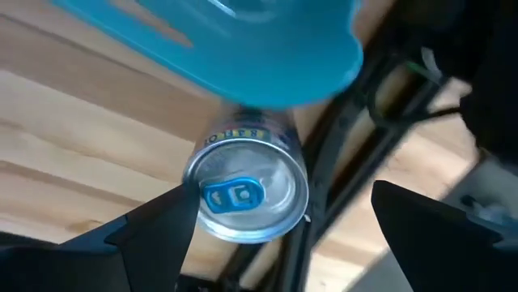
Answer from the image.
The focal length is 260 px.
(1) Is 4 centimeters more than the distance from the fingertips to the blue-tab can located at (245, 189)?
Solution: Yes
